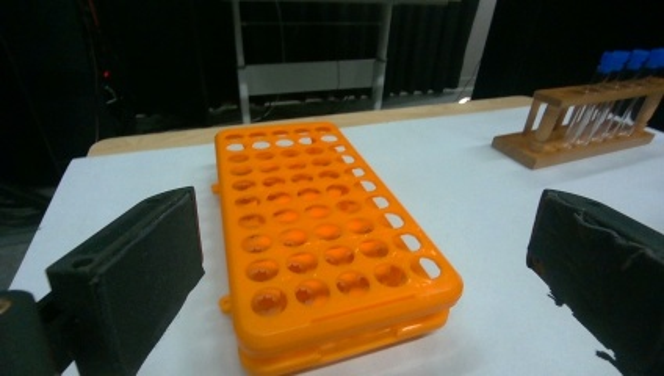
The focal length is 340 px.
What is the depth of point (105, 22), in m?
1.665
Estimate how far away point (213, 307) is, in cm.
22.5
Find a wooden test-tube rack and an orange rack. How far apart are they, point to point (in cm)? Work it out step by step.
Wooden test-tube rack: at (533, 146), depth ≈ 41.0 cm
Orange rack: at (346, 285), depth ≈ 19.0 cm
Gap in the image plane ≈ 25.8 cm
Depth gap = 41.0 - 19.0 = 22.0 cm
Total distance = √(gap in the image plane² + depth gap²) = √(25.8² + 22.0²) = 33.9 cm
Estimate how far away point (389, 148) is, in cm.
43.9
